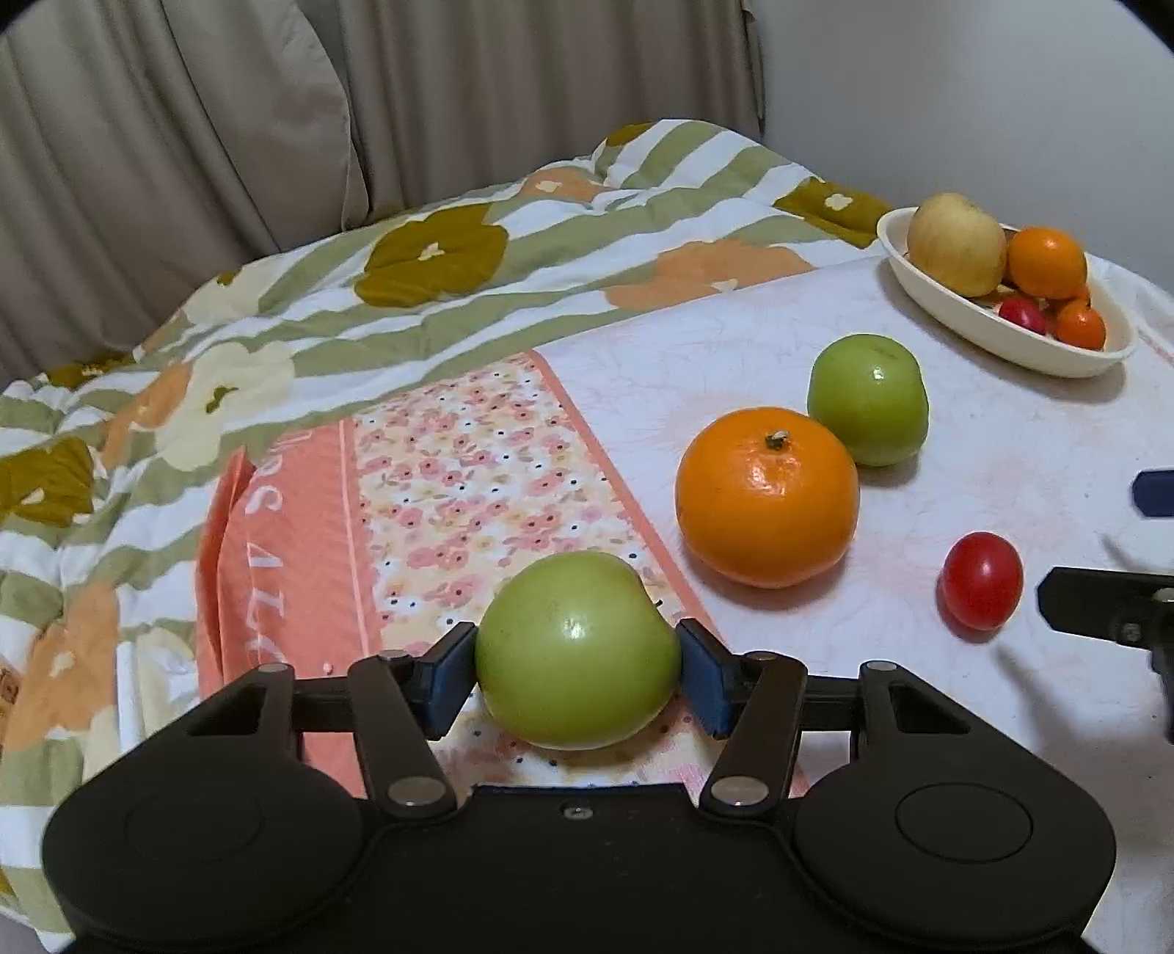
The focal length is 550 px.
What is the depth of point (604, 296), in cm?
65.3
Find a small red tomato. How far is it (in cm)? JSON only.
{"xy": [984, 568], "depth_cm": 14.0}
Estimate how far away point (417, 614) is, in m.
0.192
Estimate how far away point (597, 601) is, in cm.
12.7
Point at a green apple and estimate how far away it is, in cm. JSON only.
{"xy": [577, 654], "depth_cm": 12.1}
